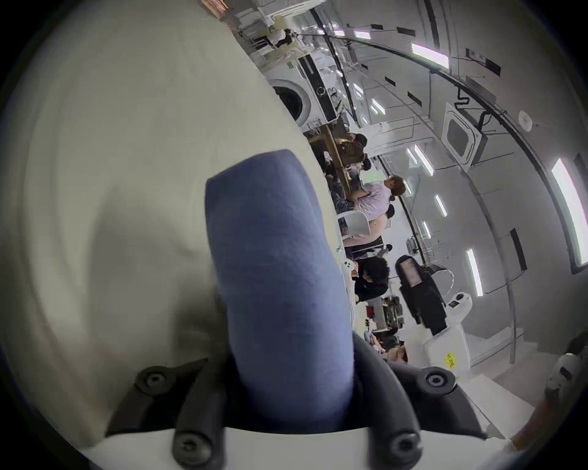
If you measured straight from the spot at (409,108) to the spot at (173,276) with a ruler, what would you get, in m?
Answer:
Approximately 7.80 m
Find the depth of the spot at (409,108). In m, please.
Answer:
Approximately 4.40 m
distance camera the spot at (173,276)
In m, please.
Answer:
Approximately 0.09 m
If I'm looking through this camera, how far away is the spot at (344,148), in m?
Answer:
Approximately 1.50 m
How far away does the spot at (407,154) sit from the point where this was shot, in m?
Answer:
Approximately 6.64 m
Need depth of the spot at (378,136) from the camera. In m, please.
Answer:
Approximately 5.47 m
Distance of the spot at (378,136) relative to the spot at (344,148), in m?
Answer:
Approximately 5.68 m
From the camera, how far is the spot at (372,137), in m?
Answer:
Approximately 5.53 m
